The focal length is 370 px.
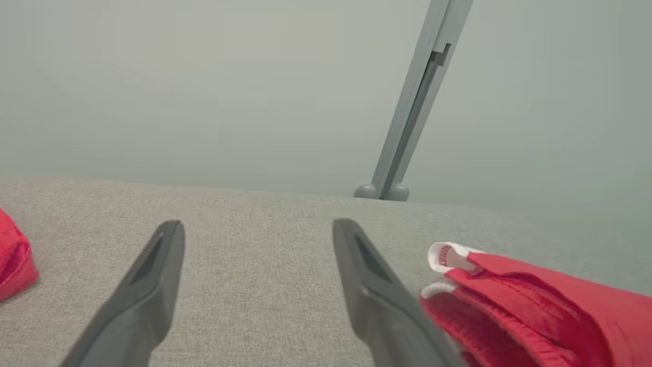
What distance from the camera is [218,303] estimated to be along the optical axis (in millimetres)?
232

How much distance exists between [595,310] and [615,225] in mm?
400

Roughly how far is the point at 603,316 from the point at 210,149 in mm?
569

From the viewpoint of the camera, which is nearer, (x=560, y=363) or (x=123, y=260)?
(x=560, y=363)

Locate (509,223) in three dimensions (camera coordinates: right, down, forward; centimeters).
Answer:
(20.4, 4.6, 45.0)

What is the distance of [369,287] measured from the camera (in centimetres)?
8.2

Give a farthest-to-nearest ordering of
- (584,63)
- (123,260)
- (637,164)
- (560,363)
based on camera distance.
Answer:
(637,164)
(584,63)
(123,260)
(560,363)

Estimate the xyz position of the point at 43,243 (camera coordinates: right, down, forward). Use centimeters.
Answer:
(-20.5, 4.3, 24.2)

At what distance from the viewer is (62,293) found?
0.207m

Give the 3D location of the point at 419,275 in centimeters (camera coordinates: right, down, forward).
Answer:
(7.3, 7.3, 30.6)

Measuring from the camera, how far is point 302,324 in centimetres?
23.3

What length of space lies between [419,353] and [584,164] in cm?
92.4

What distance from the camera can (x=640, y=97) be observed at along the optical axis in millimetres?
783

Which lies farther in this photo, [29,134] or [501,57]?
[501,57]

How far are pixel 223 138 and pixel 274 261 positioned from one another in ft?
1.321

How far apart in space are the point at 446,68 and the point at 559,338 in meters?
0.558

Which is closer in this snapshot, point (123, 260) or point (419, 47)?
point (123, 260)

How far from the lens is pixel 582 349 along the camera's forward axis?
0.200m

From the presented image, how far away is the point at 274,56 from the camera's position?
0.592 m

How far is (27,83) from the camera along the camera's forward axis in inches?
20.33

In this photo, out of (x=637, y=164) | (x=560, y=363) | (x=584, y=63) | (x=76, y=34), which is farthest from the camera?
(x=637, y=164)

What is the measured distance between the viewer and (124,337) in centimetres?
6.3

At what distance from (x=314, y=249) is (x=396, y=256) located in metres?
0.070
